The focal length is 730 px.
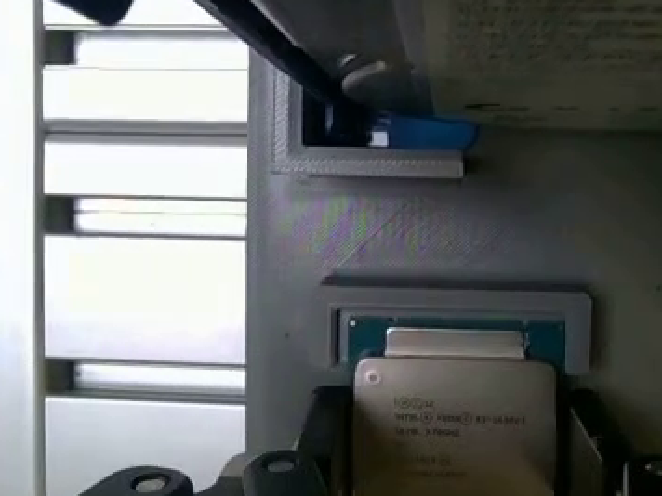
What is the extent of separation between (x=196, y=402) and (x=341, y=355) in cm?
4.4

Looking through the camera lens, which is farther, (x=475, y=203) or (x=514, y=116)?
(x=475, y=203)

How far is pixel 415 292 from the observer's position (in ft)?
0.49

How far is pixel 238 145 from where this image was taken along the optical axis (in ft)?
0.56

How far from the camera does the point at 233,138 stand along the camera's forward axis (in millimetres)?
169

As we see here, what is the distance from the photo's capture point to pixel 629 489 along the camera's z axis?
10.0 cm

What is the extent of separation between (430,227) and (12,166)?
10.0 cm

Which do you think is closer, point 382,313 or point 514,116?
point 514,116

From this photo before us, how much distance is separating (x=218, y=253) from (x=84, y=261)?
33 millimetres

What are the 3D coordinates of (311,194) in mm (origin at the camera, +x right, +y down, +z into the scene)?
(-4, -12, 161)

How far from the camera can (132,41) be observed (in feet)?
0.56

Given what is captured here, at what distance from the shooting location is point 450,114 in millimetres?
129

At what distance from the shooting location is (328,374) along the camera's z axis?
0.531 ft

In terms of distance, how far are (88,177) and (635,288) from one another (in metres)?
0.13

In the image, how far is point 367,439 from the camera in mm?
148

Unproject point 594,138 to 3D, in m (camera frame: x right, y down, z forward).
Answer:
(0.056, -0.023, 0.152)

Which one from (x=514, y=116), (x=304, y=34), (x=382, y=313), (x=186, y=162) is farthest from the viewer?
(x=186, y=162)

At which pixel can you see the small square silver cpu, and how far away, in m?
(452,444), 0.145 m
